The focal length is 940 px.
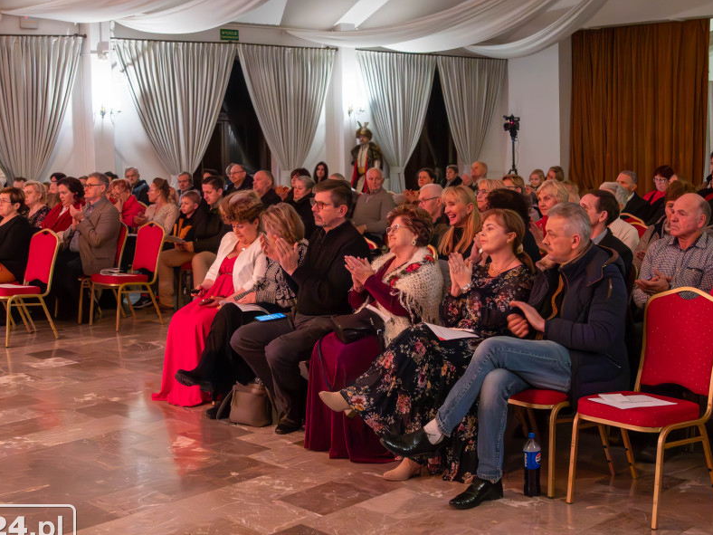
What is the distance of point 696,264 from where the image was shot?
4.48 m

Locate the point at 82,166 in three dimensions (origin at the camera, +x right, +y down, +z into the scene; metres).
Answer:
(-3.76, -1.39, 12.87)

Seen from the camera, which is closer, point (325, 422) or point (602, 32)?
point (325, 422)

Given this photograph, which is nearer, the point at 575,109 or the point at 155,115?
the point at 155,115

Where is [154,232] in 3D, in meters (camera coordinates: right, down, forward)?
(-1.63, -0.28, 7.56)

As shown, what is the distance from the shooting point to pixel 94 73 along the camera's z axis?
12.7 meters

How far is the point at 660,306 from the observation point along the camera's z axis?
3.72 meters

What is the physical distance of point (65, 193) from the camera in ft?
25.8

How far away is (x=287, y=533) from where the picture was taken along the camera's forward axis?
3.35 meters

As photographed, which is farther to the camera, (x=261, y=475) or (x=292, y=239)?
(x=292, y=239)

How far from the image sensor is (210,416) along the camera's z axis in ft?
16.2

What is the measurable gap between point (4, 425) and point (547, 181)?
3.77m

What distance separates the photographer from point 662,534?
3243 millimetres

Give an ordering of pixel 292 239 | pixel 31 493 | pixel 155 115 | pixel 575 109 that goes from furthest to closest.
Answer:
1. pixel 575 109
2. pixel 155 115
3. pixel 292 239
4. pixel 31 493

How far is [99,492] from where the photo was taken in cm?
383

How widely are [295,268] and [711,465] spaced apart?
2.17 meters

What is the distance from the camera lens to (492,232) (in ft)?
13.0

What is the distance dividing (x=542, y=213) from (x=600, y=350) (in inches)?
118

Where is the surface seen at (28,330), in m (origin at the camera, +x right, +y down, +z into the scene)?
(-2.63, 0.51, 7.52)

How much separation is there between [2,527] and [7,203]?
14.0ft

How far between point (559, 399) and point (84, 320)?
543 cm

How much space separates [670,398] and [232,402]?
2.27 metres

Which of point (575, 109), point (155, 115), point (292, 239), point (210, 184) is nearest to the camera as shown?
point (292, 239)
